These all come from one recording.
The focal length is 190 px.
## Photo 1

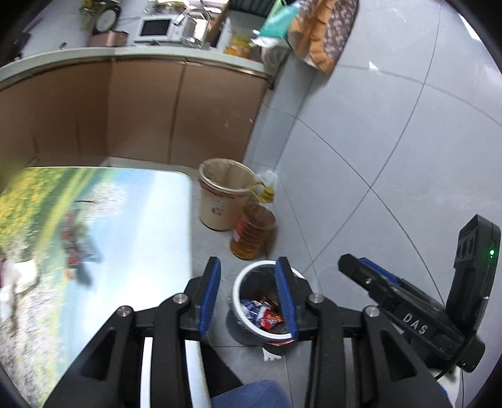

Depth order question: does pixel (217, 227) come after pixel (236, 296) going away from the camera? Yes
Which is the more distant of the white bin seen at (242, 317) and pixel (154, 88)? Pixel (154, 88)
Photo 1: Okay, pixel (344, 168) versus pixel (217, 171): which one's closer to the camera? Pixel (344, 168)
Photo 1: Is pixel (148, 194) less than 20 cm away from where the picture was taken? No
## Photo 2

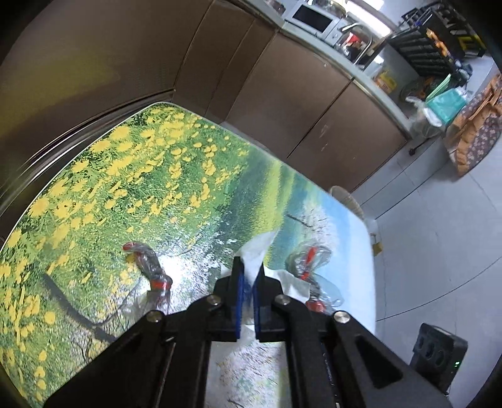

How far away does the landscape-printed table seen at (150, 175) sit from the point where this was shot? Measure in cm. 22.8 cm
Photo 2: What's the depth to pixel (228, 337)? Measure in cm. 6.6 cm
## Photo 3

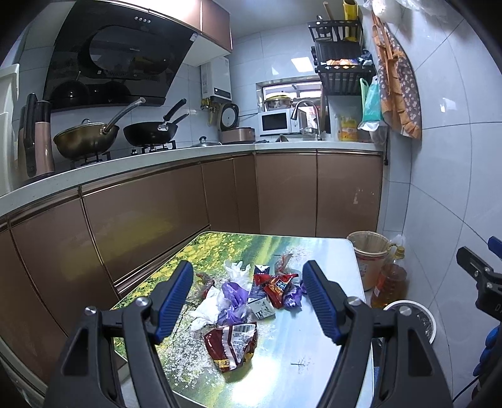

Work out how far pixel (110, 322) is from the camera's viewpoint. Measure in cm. 6.1 cm
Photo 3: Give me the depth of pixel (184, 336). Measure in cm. 30.4 cm
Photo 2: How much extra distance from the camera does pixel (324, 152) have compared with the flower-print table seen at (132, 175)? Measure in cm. 77.5 cm
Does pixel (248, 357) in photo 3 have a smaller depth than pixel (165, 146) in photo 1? Yes
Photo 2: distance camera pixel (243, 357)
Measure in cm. 15.9 cm
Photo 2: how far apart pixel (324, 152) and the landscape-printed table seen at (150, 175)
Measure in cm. 98.7 cm
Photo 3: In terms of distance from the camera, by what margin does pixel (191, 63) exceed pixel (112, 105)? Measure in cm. 49.3 cm
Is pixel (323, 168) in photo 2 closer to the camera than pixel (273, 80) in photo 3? Yes
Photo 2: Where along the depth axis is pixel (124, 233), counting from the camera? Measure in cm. 17.5 cm
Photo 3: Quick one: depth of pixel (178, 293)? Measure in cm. 9.0 cm
